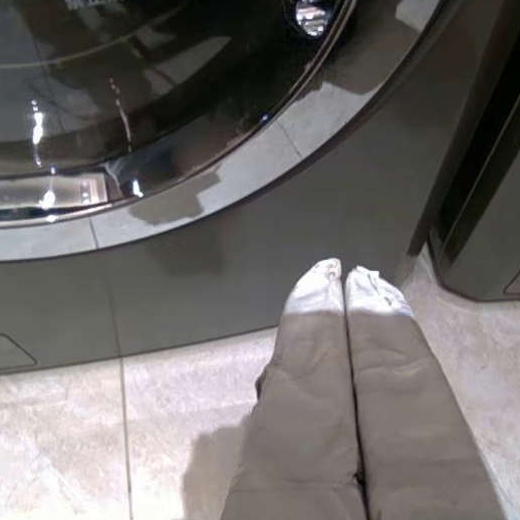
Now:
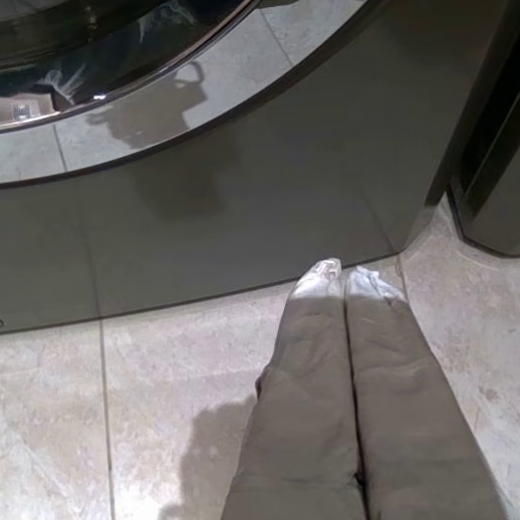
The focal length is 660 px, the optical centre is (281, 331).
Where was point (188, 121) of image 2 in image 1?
[203, 205]
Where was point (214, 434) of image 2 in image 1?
[219, 455]
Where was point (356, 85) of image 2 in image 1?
[340, 177]
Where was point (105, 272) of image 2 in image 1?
[129, 319]
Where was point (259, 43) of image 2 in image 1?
[262, 154]
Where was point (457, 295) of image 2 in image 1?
[436, 335]
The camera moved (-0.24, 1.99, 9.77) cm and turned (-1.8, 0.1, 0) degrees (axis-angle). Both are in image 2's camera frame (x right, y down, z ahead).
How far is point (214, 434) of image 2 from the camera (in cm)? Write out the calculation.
Match in image 1: (219, 455)
Lens distortion: small
Without the rotation = (219, 455) rotated by (1.8, -0.1, 0) degrees = (218, 434)
Parallax in x = 218 - 214 = 4 px, too small to triangulate
Estimated depth ≈ 69.6 cm
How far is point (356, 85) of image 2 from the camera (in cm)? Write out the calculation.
Match in image 1: (340, 177)
Lens distortion: small
Without the rotation = (340, 177) rotated by (1.8, -0.1, 0) degrees = (339, 155)
Parallax in y = 155 - 85 = 70 px
Pixels from centre = 155 - 331 = -176 px
Depth = (focal length * move down - pixels from centre * move ahead) / parallax = (660 * 1.99 - (-176) * 9.77) / 70 = (1313.4 - (-1719.52)) / 70 = 3032.92 / 70 = 43.3 cm
